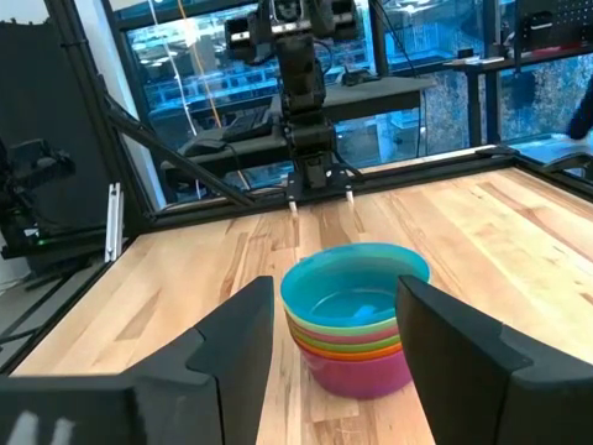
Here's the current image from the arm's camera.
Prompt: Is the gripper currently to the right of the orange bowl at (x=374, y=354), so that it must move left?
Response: no

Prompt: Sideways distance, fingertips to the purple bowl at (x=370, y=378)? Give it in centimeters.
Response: right by 3.9 cm

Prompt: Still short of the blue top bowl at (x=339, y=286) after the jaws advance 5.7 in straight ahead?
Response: yes

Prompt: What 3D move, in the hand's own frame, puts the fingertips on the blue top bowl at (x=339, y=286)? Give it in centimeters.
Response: right by 2.3 cm, down by 12.3 cm and forward by 22.0 cm

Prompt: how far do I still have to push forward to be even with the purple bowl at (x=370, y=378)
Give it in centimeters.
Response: approximately 13.6 cm

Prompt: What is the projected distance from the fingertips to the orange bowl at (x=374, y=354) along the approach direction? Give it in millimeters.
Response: approximately 128 mm

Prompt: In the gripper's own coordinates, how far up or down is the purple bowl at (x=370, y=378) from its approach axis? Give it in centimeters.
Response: down by 15.1 cm

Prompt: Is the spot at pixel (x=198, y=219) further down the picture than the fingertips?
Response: no

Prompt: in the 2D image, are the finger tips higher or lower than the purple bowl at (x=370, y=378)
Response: higher

